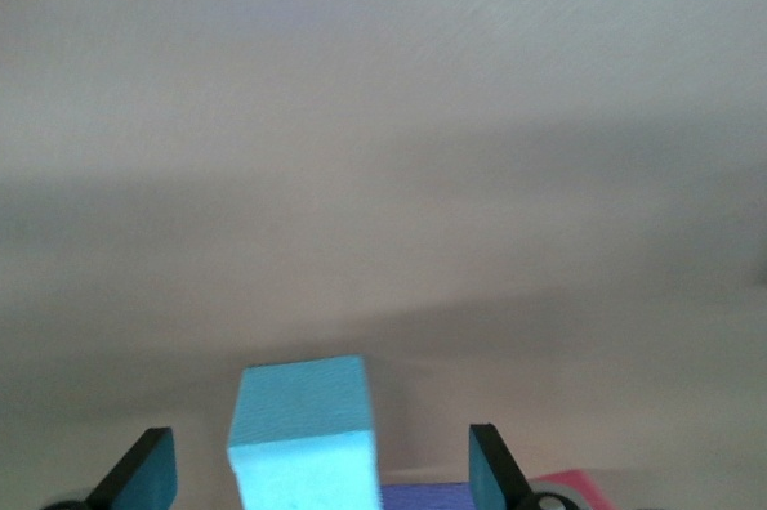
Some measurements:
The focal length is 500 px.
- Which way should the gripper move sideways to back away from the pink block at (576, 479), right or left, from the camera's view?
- Left.
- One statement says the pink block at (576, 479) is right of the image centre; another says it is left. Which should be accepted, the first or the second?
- The first.
